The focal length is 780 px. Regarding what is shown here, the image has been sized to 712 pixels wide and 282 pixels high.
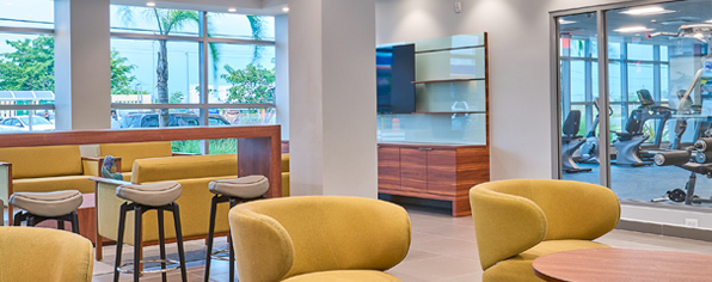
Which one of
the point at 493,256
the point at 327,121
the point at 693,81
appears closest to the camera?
the point at 493,256

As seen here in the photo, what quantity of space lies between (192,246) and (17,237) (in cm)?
392

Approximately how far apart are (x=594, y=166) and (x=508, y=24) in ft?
6.07

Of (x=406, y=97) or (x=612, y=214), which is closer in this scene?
(x=612, y=214)

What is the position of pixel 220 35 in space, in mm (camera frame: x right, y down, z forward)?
(-2065, -1616, 12213)

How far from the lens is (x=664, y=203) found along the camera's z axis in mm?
7192

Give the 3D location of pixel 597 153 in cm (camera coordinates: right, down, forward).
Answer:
(246, 13, 781)

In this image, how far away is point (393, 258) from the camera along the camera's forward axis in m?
3.69

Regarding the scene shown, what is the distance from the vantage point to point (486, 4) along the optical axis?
28.8 ft

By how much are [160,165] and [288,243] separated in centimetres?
269

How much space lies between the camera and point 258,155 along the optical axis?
18.4 feet

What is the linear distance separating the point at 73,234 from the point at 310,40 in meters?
2.92

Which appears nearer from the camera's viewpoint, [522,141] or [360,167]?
[360,167]

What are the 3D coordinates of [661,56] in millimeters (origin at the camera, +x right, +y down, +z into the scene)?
(2874, -795, 7204)

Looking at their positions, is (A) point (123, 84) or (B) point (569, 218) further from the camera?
(A) point (123, 84)

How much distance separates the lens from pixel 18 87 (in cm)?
1069

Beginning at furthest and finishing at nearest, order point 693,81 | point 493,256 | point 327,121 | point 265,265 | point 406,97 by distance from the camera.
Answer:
point 406,97
point 693,81
point 327,121
point 493,256
point 265,265

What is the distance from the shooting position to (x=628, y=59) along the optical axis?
7489 mm

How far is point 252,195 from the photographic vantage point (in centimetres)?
505

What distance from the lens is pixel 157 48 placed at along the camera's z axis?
11724 millimetres

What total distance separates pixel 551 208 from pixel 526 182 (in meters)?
0.20

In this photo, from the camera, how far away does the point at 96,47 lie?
10589 millimetres

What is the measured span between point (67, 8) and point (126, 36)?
1107 millimetres
